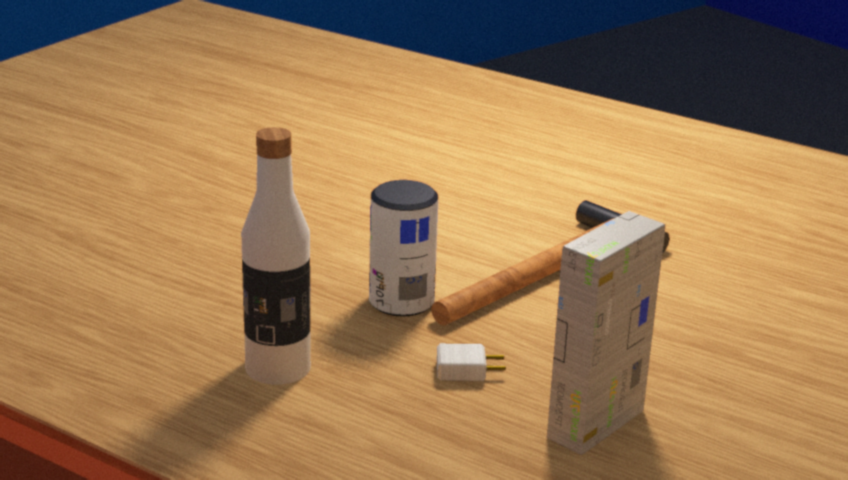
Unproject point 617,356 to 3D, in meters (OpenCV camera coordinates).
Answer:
(0.162, 0.097, 1.168)

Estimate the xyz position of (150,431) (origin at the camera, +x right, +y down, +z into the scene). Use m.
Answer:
(-0.232, 0.163, 1.189)

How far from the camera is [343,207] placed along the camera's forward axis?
1.60 meters

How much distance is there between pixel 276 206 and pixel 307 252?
0.06 m

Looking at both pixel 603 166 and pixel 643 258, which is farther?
pixel 603 166

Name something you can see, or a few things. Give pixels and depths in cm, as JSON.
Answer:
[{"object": "bottle", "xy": [276, 269], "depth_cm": 121.0}, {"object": "charger", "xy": [464, 362], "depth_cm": 126.8}]

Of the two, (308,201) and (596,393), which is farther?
(308,201)

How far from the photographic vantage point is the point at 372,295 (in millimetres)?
1384

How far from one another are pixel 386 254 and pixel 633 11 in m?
3.87

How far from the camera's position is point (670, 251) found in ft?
5.01

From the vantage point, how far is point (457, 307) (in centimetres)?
136.0

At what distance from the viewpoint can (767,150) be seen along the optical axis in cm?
179.6

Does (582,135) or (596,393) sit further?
(582,135)

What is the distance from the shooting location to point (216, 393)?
1.25 m

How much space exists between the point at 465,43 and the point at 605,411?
346.0 cm

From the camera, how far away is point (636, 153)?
177.4cm

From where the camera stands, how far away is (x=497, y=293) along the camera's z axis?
1.40 metres

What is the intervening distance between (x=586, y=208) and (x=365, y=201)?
255 mm
